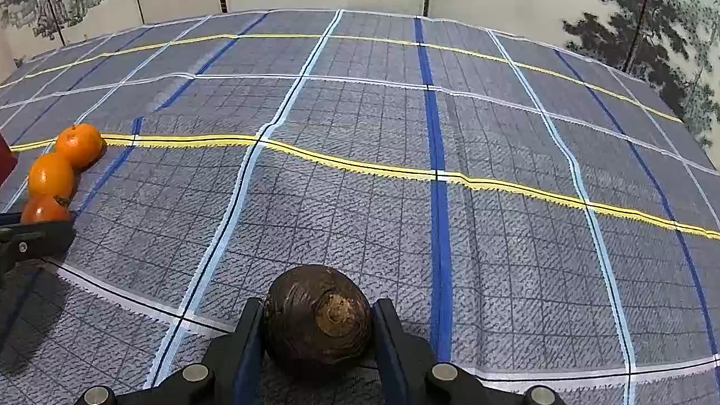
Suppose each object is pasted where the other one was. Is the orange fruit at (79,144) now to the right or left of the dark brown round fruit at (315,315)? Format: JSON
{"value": "right"}
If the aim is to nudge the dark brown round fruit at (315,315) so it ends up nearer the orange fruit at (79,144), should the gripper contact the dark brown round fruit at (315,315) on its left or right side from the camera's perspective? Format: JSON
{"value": "right"}
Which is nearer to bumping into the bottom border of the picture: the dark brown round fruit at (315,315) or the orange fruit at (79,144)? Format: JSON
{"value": "the dark brown round fruit"}
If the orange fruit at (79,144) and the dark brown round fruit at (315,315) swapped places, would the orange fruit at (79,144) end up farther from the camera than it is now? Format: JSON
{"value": "no"}
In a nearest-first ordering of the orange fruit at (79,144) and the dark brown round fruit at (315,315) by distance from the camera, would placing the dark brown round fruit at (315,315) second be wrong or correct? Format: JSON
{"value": "wrong"}
